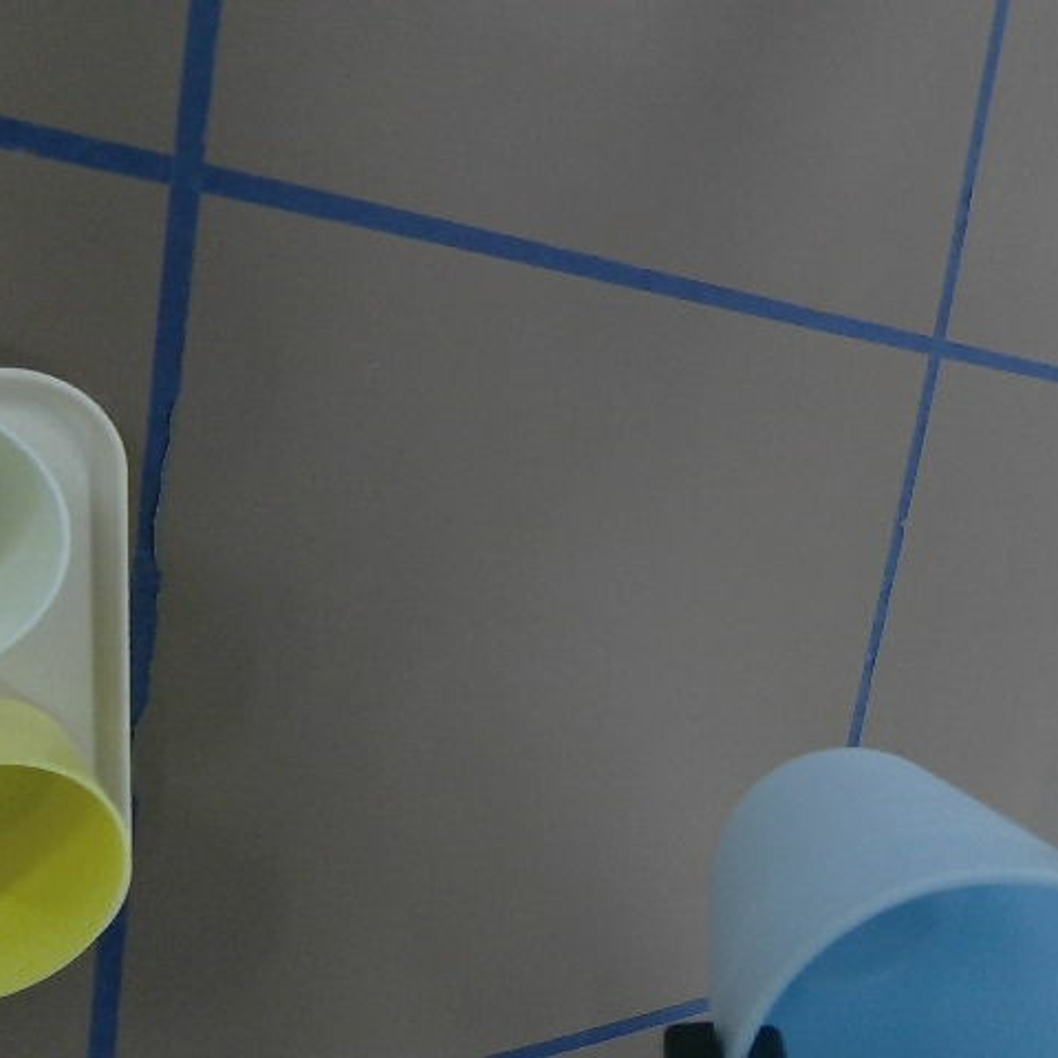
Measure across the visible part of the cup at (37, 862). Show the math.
Physical span ≈ 8.8 cm
Edge pixels: (37, 708), (37, 981)
Span in the image = 981 - 708 = 273 px
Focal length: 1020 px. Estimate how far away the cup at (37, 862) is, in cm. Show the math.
Distance from the camera = focal length * physical span / span in the image = 1020 * 8.8 / 273 = 32.9 cm
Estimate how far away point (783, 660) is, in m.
0.57
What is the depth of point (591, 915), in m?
0.54
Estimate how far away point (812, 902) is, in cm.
18.6
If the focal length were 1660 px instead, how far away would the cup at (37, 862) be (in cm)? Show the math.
Distance from the camera = focal length * physical span / span in the image = 1660 * 8.8 / 273 = 53.5 cm
